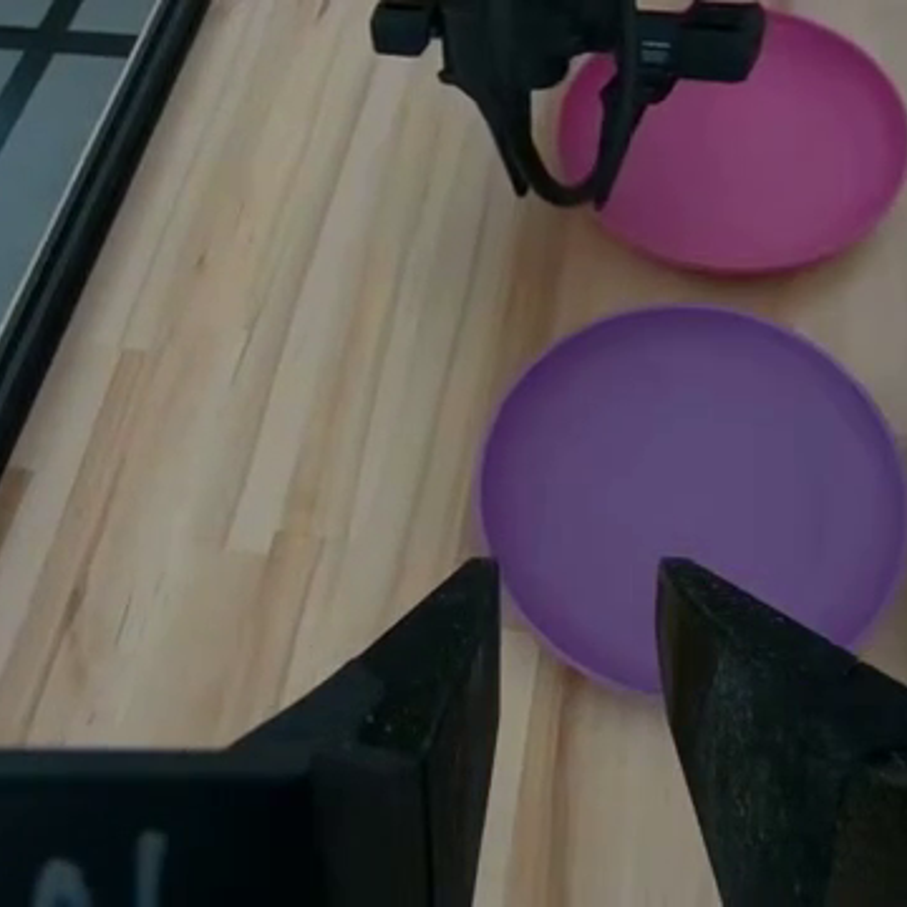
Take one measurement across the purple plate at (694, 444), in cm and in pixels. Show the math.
True size ≈ 19.7 cm
Opposite edges: (487, 537), (892, 444)
Size in the image = √((892 - 487)² + (537 - 444)²) = 416 px
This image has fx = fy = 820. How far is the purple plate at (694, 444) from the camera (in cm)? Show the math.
Depth = focal length · true size / size in the image = 820 · 19.7 / 416 = 38.8 cm
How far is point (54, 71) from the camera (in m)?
1.852
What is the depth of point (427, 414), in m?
0.426
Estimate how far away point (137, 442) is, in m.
0.430
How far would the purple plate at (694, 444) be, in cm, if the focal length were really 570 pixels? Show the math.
Depth = focal length · true size / size in the image = 570 · 19.7 / 416 = 27.0 cm
